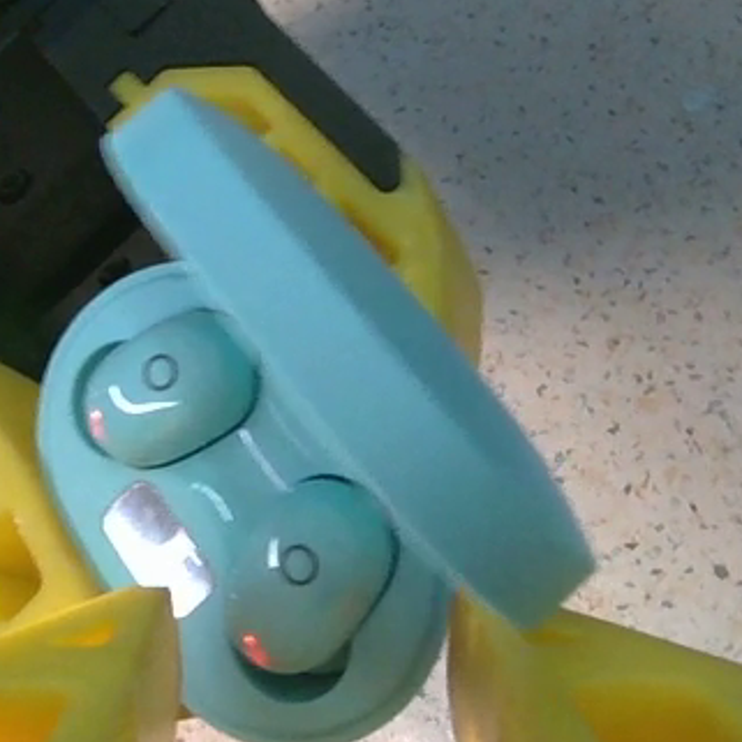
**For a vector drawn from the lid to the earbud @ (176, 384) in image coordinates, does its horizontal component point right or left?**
left

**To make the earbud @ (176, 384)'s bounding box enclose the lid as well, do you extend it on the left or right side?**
right

